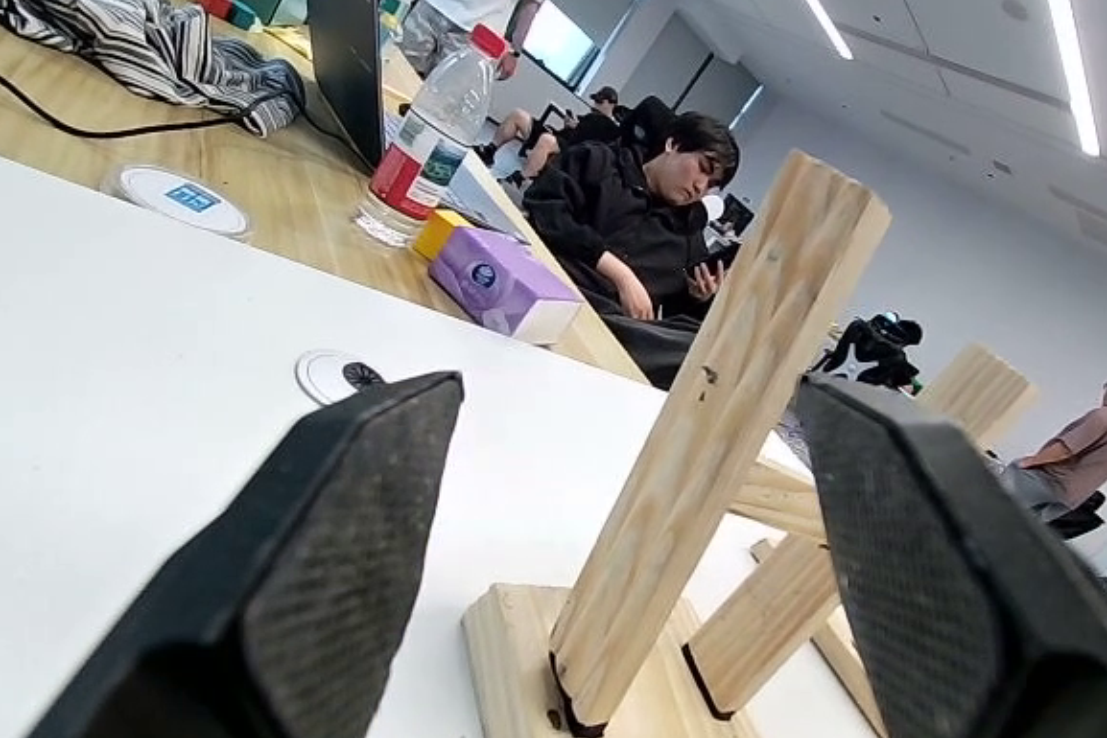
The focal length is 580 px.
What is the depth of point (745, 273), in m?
0.18
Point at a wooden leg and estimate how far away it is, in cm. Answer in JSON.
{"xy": [802, 259], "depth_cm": 16.9}
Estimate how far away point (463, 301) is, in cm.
57.6
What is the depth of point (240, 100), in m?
0.59
